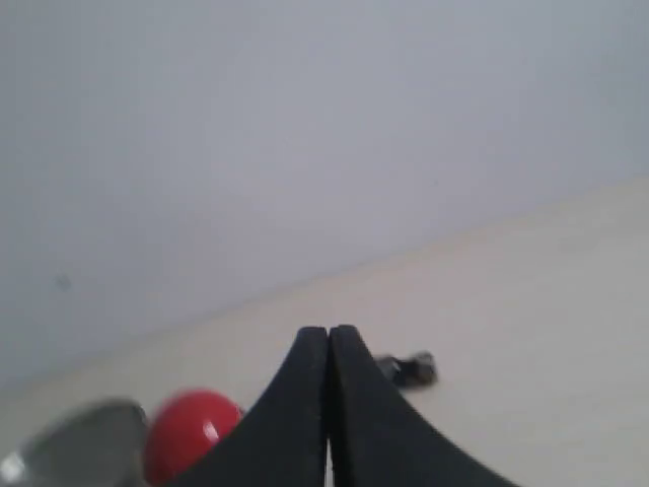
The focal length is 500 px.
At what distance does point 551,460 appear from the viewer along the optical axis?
1.138 ft

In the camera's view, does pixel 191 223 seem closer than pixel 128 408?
No

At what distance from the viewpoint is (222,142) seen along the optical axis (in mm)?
661

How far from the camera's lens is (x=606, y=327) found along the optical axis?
0.442 m

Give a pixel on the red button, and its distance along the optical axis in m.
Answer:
[188, 429], 0.423 m

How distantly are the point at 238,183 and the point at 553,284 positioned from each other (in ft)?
1.332

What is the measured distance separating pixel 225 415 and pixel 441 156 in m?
0.424

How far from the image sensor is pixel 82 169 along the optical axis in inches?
26.48

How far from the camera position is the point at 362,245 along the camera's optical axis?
2.361 feet

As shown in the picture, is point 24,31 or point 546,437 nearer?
point 546,437

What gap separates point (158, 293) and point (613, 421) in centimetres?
59.4

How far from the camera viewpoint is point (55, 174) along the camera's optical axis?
0.674 meters

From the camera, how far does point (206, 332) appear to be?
0.730m

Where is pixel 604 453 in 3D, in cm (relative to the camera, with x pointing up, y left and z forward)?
(-15.3, -18.8, 33.6)

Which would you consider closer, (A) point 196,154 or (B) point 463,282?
(B) point 463,282

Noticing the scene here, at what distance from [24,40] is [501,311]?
634 mm

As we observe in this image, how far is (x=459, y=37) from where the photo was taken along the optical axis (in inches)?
24.15

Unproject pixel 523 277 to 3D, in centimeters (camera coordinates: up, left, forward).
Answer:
(-5.9, -22.2, 55.7)
